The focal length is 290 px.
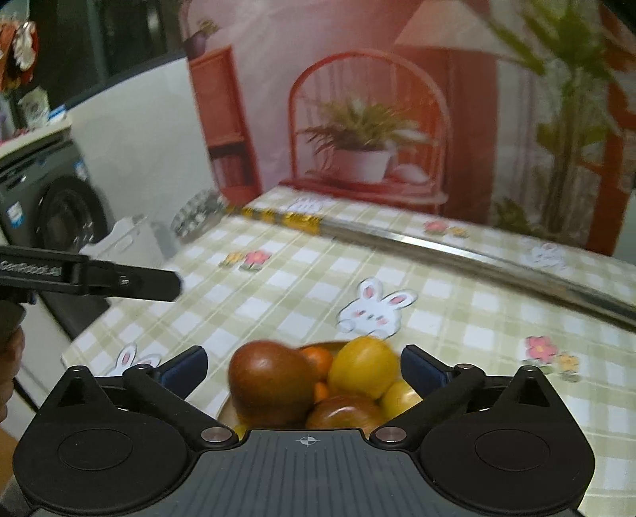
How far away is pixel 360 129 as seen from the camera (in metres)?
0.638

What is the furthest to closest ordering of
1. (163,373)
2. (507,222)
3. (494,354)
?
(507,222)
(494,354)
(163,373)

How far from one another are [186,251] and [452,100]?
24.61 inches

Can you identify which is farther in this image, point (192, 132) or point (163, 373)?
point (192, 132)

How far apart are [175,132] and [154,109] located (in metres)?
0.162

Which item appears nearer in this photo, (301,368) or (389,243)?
(301,368)

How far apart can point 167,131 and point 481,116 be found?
1255mm

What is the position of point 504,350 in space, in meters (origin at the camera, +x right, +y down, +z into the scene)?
(0.212, 0.077, 0.256)

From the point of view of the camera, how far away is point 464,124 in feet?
1.685

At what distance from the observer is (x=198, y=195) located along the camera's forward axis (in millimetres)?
719

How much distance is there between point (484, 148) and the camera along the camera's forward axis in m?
0.521

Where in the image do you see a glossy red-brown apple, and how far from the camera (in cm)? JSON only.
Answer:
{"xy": [268, 383], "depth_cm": 18.2}

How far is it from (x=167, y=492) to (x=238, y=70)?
880 mm

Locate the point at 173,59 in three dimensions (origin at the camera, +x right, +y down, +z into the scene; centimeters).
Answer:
(-57.9, -97.1, 95.9)

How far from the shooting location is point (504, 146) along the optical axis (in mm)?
492

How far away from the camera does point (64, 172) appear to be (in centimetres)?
97.9

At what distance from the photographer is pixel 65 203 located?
1.035 m

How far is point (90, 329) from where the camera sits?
1.228 feet
